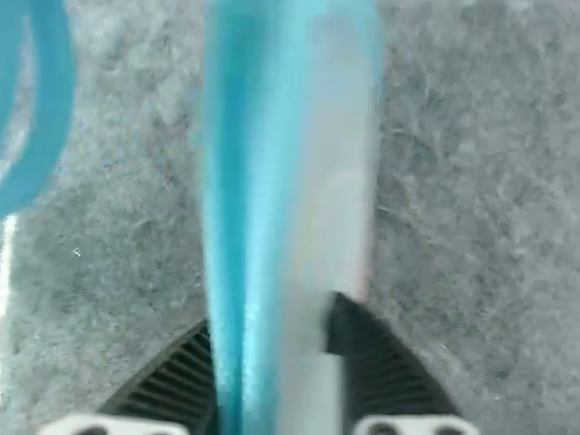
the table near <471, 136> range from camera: 20 centimetres
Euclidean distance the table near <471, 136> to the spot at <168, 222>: 15 centimetres
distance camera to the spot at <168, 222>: 20 centimetres
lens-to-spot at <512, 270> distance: 21 centimetres
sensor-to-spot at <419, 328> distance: 21 centimetres
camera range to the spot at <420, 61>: 20 centimetres
